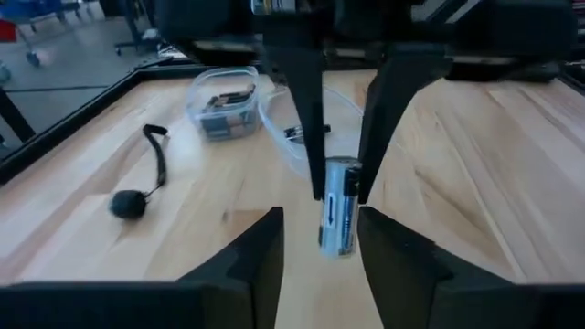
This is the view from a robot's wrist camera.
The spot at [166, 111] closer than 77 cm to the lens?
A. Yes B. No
A
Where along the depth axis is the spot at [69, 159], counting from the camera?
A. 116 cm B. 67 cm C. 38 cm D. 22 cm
C
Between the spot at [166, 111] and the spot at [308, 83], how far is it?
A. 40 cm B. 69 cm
A
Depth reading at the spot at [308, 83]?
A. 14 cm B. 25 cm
A
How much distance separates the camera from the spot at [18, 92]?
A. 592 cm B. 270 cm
B
